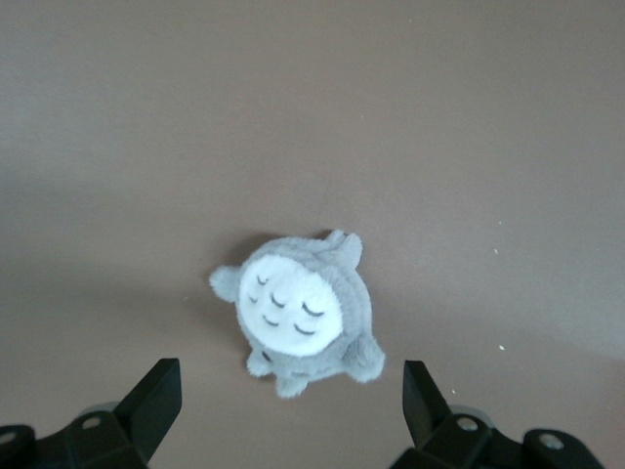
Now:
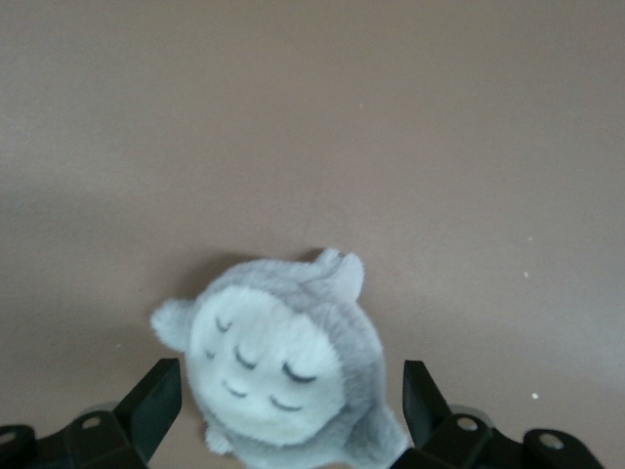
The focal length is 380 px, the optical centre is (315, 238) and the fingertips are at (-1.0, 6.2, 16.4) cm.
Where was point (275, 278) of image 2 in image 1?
[297, 250]
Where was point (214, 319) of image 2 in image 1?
[256, 276]
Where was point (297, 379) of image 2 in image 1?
[312, 314]
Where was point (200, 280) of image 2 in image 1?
[243, 252]
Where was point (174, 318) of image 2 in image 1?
[226, 278]
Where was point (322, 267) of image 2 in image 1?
[331, 242]
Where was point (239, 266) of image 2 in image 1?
[272, 241]
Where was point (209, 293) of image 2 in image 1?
[251, 260]
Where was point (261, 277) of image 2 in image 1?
[287, 248]
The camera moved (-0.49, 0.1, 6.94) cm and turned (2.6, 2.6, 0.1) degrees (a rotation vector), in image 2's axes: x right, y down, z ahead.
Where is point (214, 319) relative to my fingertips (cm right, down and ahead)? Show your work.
In image 1: (256, 276)
Lens distortion: small
Corrected for the turn = (256, 276) rotated by (-2.6, -2.6, -0.1) degrees = (238, 294)
Disparity in y = 294 − 319 = -25 px
Pixels from centre = 294 − 238 = 56 px
Depth = (focal length × move down − pixels from centre × move ahead) / disparity = (380 × 0.1 − 56 × 6.94) / (-25) = (38 − 388.64) / (-25) = -350.64 / (-25) = 14.0 cm
Right of the camera = (x − centre x) × depth / focal length = (214 − 315) × 14.0 / 380 = -3.7 cm
Down from the camera = (y − centre y) × depth / focal length = (319 − 238) × 14.0 / 380 = 3.0 cm
Offset = (right, down, depth) − fingertips = (-3.7, 3.0, 14.0) − (-1.0, 6.2, 16.4) = (-2.7, -3.2, -2.4) cm
Between the fingers? no
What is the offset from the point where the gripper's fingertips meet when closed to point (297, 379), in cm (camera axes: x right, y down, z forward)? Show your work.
In image 1: (312, 314)
Lens distortion: small
Corrected for the turn = (312, 314) rotated by (-2.6, -2.6, -0.1) degrees = (295, 332)
Disparity in y = 332 − 379 = -47 px
Pixels from centre = 332 − 238 = 94 px
Depth = (focal length × move down − pixels from centre × move ahead) / disparity = (380 × 0.1 − 94 × 6.94) / (-47) = (38 − 652.36) / (-47) = -614.36 / (-47) = 13.1 cm
Right of the camera = (x − centre x) × depth / focal length = (297 − 315) × 13.1 / 380 = -0.6 cm
Down from the camera = (y − centre y) × depth / focal length = (379 − 238) × 13.1 / 380 = 4.9 cm
Offset = (right, down, depth) − fingertips = (-0.6, 4.9, 13.1) − (-1.0, 6.2, 16.4) = (0.4, -1.3, -3.3) cm
Between the fingers? maybe
